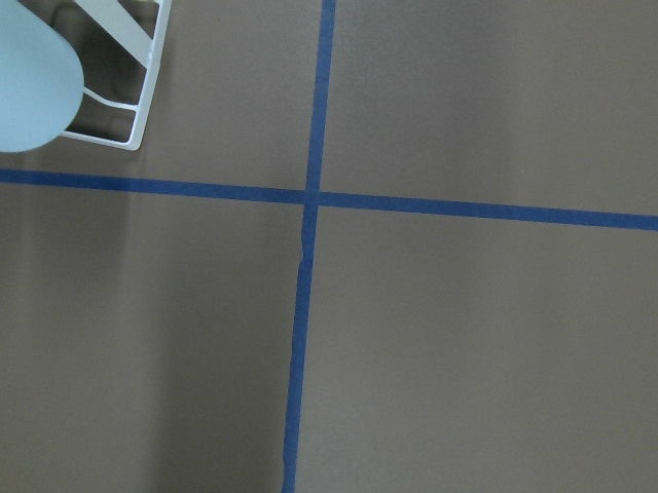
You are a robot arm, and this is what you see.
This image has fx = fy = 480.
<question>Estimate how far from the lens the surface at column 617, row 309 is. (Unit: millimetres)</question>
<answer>320 millimetres</answer>
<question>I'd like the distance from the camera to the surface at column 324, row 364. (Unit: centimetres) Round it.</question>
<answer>33 centimetres</answer>
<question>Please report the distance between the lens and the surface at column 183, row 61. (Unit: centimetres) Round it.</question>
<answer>34 centimetres</answer>
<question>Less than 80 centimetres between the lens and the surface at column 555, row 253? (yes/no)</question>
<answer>yes</answer>
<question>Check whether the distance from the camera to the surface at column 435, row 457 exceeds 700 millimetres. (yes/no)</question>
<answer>no</answer>
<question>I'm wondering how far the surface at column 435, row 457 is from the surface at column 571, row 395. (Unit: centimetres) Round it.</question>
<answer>10 centimetres</answer>
